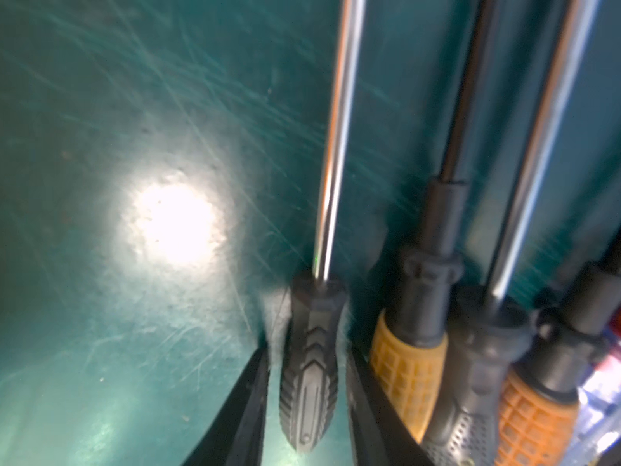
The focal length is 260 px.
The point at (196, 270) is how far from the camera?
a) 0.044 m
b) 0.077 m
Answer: b
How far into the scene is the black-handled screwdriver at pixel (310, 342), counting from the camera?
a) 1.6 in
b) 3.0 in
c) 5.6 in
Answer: b
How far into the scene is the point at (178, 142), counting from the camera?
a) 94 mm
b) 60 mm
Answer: b
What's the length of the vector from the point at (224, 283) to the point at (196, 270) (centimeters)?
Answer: 0.9 cm
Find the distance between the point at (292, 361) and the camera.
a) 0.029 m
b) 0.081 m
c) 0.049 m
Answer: b
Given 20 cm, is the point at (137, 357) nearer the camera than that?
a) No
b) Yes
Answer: b
